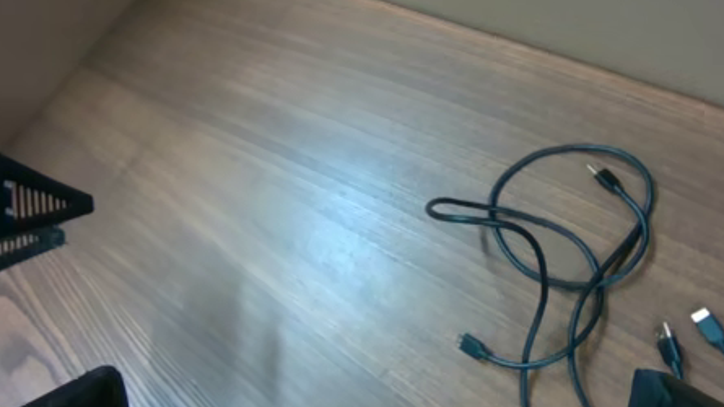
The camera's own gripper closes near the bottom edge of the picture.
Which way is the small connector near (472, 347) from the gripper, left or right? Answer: Right
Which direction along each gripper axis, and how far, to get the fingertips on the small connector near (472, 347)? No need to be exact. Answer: Right 75 millimeters, down 239 millimeters, forward 300 millimeters
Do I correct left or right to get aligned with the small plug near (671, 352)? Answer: Right
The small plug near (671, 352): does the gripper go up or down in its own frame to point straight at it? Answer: Down
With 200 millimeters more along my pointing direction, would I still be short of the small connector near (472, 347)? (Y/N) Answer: Y
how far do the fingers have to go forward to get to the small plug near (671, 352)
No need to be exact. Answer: About 261 millimeters
